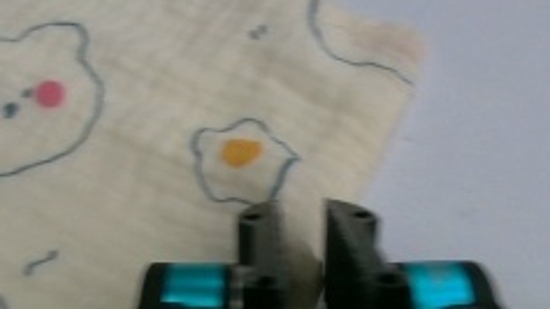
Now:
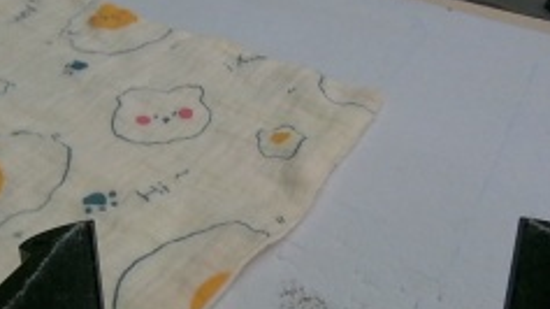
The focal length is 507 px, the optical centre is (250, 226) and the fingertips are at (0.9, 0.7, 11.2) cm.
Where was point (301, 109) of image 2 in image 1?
[278, 80]
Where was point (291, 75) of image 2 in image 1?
out of view
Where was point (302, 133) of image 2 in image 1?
[284, 142]
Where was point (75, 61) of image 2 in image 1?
out of view
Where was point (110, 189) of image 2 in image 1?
out of view
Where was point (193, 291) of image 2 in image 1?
out of view
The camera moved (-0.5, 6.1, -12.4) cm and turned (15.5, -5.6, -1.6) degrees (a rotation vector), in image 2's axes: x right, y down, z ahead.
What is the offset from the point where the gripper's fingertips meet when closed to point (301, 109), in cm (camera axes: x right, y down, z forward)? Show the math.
In image 1: (278, 80)
Lens distortion: small
Corrected for the turn = (278, 80) rotated by (-15.5, 5.6, 1.6) degrees = (328, 222)
Disparity in y = 222 − 109 = 113 px
Pixels from centre = 222 − 226 = -4 px
Depth = (focal length × move down − pixels from centre × move ahead) ÷ disparity = (507 × 6.1 − (-4) × (-12.4)) ÷ 113 = (3092.7 − 49.6) ÷ 113 = 3043.1 ÷ 113 = 26.9 cm
Right of the camera = (x − centre x) × depth ÷ focal length = (301 − 250) × 26.9 ÷ 507 = 2.7 cm
Down from the camera = (y − centre y) × depth ÷ focal length = (109 − 226) × 26.9 ÷ 507 = -6.2 cm
From the fingertips = (right, down, depth) − fingertips = (2.7, -6.2, 26.9) − (0.9, 0.7, 11.2) = (1.8, -6.9, 15.7) cm
Between the fingers? no
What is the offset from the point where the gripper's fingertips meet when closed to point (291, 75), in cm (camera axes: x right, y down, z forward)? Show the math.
In image 1: out of view, so can't triangulate
Depth ≈ 29.5 cm
Right of the camera = (x − centre x) × depth ÷ focal length = (291 − 250) × 29.5 ÷ 507 = 2.4 cm
Down from the camera = (y − centre y) × depth ÷ focal length = (75 − 226) × 29.5 ÷ 507 = -8.8 cm
From the fingertips = (right, down, depth) − fingertips = (2.4, -8.8, 29.5) − (0.9, 0.7, 11.2) = (1.5, -9.5, 18.3) cm
Between the fingers? no
